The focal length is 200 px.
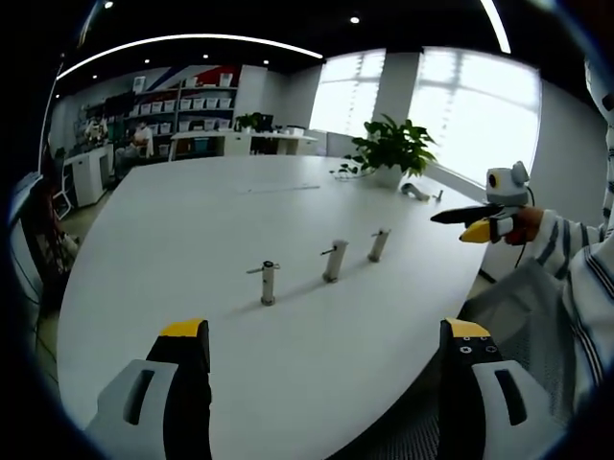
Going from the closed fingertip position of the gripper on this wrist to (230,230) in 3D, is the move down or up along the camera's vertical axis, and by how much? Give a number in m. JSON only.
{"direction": "up", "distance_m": 0.066}

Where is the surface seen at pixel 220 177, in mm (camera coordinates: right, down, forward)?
(-358, -202, 642)

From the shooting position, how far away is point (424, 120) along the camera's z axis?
2.130 m

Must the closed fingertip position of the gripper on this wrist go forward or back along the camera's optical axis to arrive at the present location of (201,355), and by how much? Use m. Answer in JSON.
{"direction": "back", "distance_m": 0.047}

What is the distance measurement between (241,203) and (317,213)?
19.7cm

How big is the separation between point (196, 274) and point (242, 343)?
5.28 inches

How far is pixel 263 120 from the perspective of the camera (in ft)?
10.687

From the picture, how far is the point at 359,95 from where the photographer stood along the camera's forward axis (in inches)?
114.34

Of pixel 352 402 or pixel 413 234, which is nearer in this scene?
pixel 352 402

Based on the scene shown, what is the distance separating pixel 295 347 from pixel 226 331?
0.080m

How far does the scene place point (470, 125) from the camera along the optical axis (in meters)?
1.669

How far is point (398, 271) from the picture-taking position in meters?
0.358

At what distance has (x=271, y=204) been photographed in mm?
515

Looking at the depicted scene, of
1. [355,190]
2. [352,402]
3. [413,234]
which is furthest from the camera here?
[355,190]

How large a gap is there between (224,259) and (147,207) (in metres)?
0.327

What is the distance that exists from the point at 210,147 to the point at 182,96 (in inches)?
63.04

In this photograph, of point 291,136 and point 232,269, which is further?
point 291,136

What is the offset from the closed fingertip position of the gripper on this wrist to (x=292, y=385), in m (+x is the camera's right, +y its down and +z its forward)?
(-0.032, 0.092, 0.043)

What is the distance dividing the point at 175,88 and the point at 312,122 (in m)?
3.540

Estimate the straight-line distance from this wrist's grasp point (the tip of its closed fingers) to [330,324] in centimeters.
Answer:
13.3

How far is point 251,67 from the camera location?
3720mm

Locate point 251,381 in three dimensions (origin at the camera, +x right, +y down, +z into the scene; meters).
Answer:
(-0.068, 0.145, 0.152)

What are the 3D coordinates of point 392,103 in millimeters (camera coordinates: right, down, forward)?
(1052, -1914, 2373)

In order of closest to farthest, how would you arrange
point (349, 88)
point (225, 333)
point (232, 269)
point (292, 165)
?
point (225, 333)
point (232, 269)
point (292, 165)
point (349, 88)

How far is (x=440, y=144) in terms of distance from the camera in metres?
2.058

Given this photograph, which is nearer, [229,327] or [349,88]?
[229,327]

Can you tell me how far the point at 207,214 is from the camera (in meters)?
0.412
